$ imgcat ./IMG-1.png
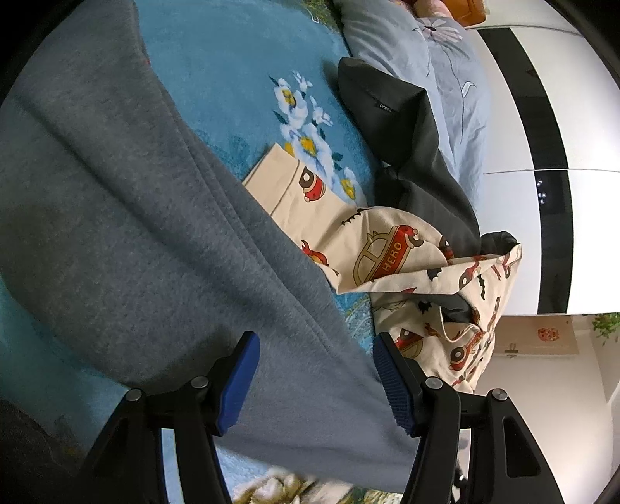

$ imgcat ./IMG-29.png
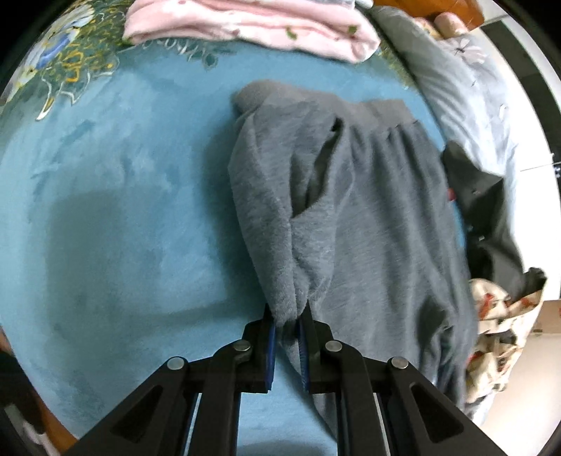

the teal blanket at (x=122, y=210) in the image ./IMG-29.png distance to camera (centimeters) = 10.6
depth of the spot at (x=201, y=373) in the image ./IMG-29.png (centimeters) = 6.3
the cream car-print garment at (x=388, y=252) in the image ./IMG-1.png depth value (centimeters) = 24.0
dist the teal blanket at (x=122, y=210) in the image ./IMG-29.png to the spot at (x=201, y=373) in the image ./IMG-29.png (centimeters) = 10.6
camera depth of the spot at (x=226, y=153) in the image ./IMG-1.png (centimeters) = 16.8
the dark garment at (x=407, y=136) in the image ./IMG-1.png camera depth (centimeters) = 29.0
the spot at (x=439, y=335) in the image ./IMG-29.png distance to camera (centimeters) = 19.8
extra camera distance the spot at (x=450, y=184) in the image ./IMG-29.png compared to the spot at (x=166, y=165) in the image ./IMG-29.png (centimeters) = 17.9
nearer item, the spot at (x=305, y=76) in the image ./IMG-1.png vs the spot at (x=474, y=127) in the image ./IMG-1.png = spot at (x=305, y=76) in the image ./IMG-1.png
